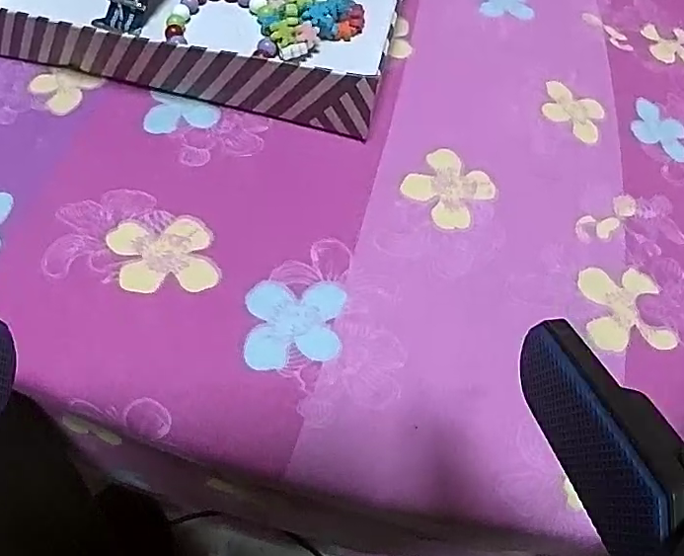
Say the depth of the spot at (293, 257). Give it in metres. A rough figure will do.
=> 0.23 metres
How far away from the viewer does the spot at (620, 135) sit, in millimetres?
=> 282 millimetres
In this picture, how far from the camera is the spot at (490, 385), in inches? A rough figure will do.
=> 8 inches
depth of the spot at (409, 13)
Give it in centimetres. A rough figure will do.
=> 31 centimetres
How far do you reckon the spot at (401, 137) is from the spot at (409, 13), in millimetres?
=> 93 millimetres
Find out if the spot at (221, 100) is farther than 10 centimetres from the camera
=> yes
